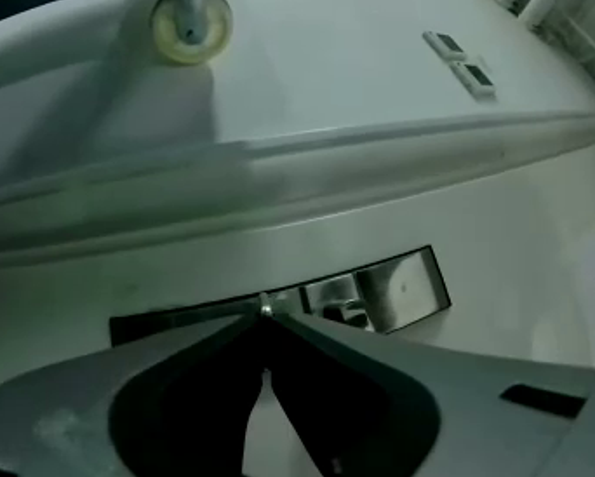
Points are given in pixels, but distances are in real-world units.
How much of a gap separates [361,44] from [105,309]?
1.876 feet

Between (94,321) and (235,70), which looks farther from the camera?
(235,70)

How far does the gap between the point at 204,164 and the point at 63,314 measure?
8.44 inches

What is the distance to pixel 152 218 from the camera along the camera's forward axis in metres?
0.245

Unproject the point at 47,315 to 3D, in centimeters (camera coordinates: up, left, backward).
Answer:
(-9.0, 23.9, -19.4)

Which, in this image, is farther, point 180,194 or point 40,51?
point 40,51

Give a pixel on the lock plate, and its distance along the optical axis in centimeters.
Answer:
(385, 289), 25.0 centimeters

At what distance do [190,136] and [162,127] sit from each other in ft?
0.141

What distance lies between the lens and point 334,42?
404 millimetres

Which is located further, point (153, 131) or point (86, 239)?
point (153, 131)

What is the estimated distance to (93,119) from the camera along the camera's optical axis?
0.276m

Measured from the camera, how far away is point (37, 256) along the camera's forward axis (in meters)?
0.208

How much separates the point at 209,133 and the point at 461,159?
1.139 feet

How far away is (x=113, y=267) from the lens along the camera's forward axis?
0.718 feet

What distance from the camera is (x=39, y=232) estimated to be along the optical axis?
0.693ft

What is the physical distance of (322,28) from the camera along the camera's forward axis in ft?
1.355

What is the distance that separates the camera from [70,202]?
22.8 centimetres

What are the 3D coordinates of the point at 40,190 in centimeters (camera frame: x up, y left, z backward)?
(4.3, 29.8, -22.0)
